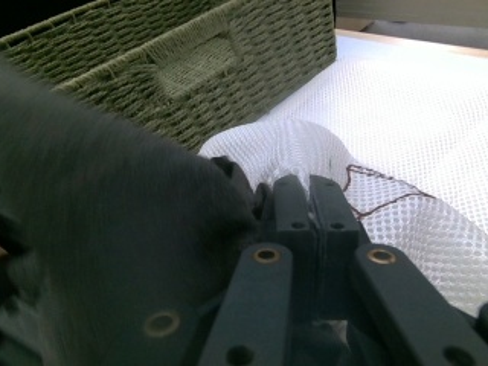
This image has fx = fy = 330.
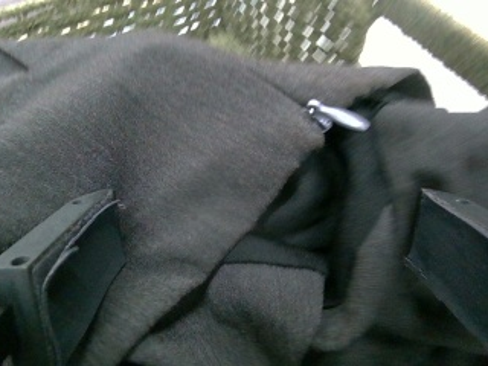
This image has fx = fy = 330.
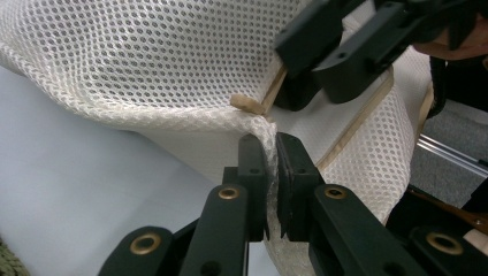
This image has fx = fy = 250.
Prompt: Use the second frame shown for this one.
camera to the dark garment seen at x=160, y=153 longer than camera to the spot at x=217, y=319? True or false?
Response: True.

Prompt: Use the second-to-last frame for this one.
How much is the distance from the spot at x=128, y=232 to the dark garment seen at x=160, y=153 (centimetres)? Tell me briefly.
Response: ~3.4 cm

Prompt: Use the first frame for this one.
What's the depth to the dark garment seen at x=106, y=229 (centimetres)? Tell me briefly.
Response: That's 8.1 cm.

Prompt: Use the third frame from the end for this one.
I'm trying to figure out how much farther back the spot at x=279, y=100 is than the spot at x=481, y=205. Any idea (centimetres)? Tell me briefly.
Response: About 15.8 cm.

